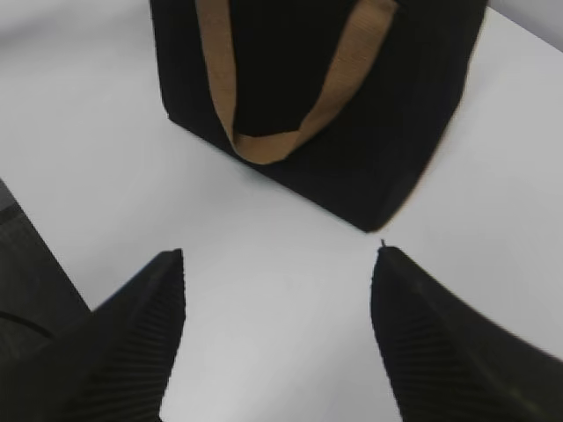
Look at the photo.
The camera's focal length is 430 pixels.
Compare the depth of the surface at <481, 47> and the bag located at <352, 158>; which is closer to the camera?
Should be the bag located at <352, 158>.

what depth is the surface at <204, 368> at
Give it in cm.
The camera is 32.9cm from the surface at <204, 368>.

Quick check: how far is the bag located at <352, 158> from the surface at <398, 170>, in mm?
Around 36mm.

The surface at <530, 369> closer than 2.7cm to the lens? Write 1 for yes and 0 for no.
0

